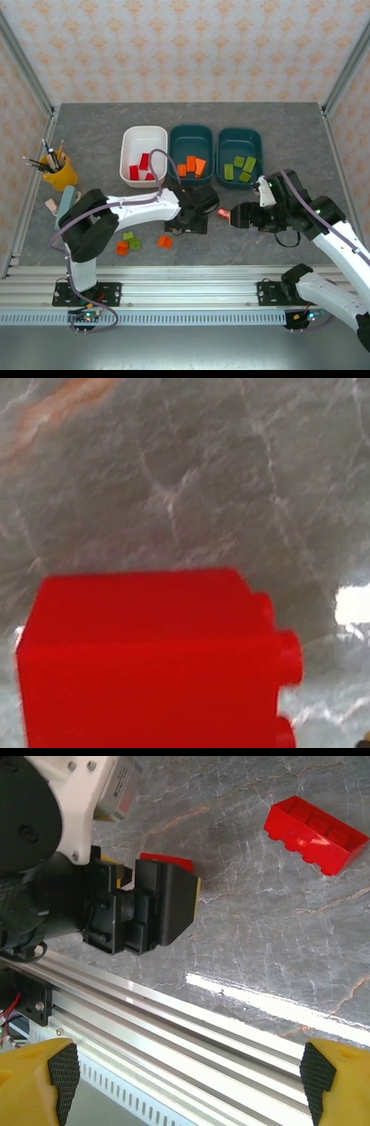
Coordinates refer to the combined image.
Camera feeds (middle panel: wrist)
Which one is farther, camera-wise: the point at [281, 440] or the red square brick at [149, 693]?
The point at [281, 440], I'd say.
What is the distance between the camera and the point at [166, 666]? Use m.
It's about 0.077 m away.
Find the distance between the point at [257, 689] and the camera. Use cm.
Maybe 7.9 cm.
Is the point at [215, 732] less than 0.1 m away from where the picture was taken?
yes
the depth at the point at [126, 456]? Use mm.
Estimated at 97 mm.
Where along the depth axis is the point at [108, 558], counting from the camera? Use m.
I'd say 0.103 m.
